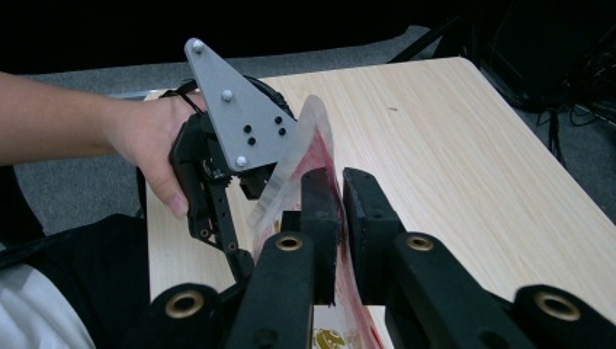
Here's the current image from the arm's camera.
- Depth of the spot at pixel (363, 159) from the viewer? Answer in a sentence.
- The depth of the spot at pixel (363, 159) is 45.2 cm.
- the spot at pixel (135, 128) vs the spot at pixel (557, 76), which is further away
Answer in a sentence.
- Between the spot at pixel (135, 128) and the spot at pixel (557, 76), the greater distance from the camera belongs to the spot at pixel (557, 76).
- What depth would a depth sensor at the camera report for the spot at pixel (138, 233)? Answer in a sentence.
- The spot at pixel (138, 233) is at a depth of 43.8 cm.
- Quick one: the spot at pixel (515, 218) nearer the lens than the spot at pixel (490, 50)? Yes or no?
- yes
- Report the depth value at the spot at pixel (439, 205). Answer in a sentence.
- The distance from the camera to the spot at pixel (439, 205) comes out to 42.2 cm.
